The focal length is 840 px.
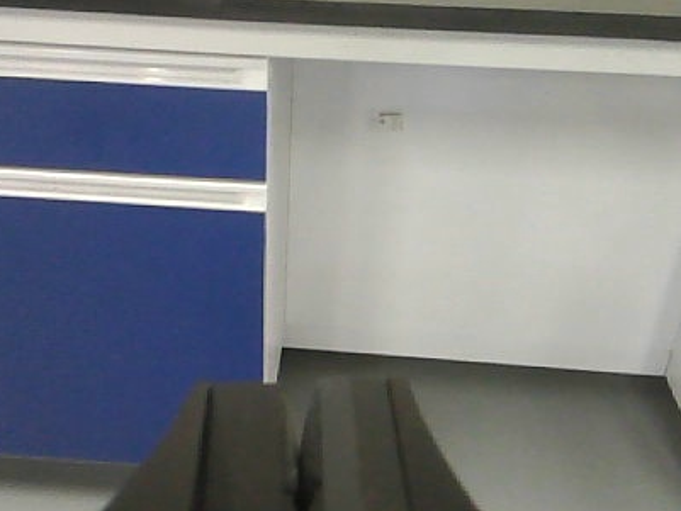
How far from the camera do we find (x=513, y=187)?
1287 mm

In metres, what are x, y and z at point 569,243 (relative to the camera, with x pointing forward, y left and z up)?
(1.335, -0.359, 0.019)

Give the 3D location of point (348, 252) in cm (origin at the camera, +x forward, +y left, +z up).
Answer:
(136.5, -1.5, 0.6)

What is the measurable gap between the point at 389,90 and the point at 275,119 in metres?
0.32

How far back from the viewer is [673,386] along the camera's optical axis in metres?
1.38

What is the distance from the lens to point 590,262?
4.436ft

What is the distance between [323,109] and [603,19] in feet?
1.66

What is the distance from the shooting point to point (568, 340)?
1.43m

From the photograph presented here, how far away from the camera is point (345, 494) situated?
90 millimetres

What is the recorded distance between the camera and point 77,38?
2.730ft

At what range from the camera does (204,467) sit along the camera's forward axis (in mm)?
95

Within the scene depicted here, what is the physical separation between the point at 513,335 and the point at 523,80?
0.45 meters

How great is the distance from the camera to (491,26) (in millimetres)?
809

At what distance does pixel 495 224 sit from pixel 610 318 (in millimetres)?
263

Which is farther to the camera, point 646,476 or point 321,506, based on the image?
point 646,476

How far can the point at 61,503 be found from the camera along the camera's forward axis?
117.0 centimetres

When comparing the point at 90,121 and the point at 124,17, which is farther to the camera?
the point at 90,121

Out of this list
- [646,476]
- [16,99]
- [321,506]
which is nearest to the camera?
[321,506]

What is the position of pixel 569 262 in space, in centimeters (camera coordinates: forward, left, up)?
(135.4, -36.3, -1.0)

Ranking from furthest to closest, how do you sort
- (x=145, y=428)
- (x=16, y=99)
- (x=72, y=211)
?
(x=145, y=428) > (x=72, y=211) > (x=16, y=99)

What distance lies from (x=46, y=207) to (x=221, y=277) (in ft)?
0.71

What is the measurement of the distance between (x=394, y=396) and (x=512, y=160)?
1192mm

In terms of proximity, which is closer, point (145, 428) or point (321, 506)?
point (321, 506)
